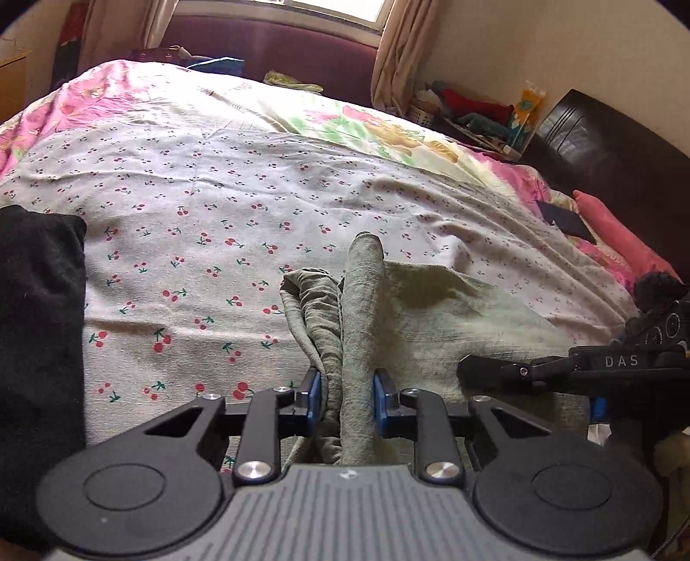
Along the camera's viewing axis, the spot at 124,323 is 176 millimetres out.
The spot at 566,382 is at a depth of 136 millimetres.
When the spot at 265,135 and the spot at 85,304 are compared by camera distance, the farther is the spot at 265,135.
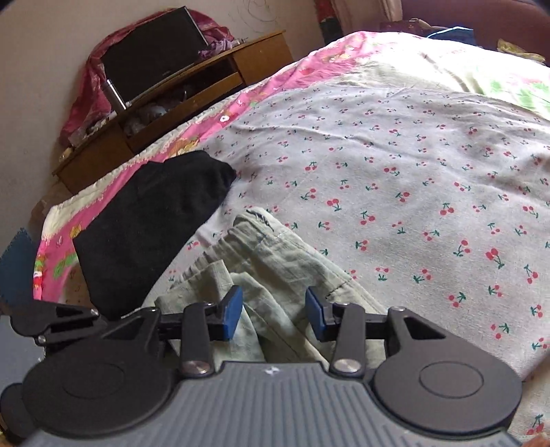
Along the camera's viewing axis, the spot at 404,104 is 321 millimetres out.
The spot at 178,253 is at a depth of 267 millimetres.
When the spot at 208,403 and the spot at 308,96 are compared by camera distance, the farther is the spot at 308,96.
